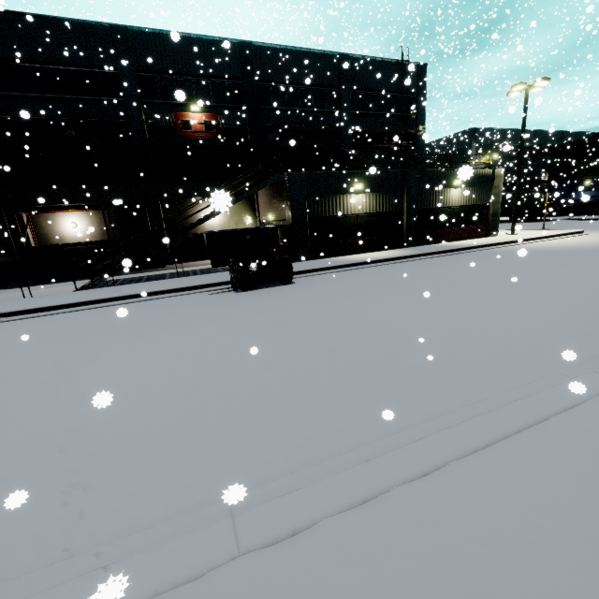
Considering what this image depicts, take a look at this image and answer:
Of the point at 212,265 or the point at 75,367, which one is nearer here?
the point at 75,367

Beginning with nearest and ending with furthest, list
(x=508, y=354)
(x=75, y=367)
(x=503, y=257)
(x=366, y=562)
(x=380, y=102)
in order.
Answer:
(x=366, y=562) → (x=508, y=354) → (x=75, y=367) → (x=503, y=257) → (x=380, y=102)

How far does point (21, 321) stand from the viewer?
10336 millimetres

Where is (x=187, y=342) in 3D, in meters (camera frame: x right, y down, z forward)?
(-2.70, 1.03, 7.22)

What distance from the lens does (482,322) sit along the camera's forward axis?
6.99 m

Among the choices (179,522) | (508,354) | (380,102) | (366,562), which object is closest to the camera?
(366,562)

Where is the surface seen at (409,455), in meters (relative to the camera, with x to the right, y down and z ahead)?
(1.09, 1.55, 2.97)

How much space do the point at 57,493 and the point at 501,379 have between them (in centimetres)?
595

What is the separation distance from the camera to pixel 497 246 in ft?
61.2

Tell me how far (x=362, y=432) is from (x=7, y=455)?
4565mm

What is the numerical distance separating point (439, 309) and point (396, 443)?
221 inches

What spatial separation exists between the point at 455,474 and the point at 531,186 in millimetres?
73755

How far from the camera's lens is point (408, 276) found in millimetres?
12508

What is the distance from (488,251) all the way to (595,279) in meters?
8.12

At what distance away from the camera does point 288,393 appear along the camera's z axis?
15.5 feet

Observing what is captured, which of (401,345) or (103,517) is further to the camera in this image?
(401,345)

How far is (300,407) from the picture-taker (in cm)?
435

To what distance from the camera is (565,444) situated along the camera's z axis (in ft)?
9.82

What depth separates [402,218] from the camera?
20094 millimetres

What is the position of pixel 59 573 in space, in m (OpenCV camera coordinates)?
(-1.90, 2.17, 2.38)

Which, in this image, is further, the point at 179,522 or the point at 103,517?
the point at 103,517

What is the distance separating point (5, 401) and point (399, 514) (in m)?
6.50

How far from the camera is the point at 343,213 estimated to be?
18438 mm
